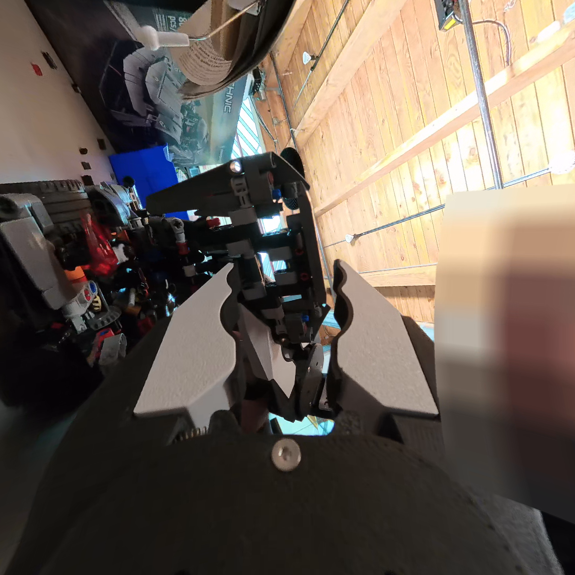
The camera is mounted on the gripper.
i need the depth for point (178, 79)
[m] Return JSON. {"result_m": 0.39}
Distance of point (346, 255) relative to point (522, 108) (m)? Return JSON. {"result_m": 2.54}
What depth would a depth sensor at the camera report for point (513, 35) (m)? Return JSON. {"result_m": 1.61}
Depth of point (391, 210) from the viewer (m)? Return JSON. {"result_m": 2.92}
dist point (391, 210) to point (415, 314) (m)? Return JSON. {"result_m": 1.32}
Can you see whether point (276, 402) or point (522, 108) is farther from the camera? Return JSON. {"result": "point (522, 108)"}
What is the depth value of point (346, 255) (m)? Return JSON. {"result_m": 4.02}
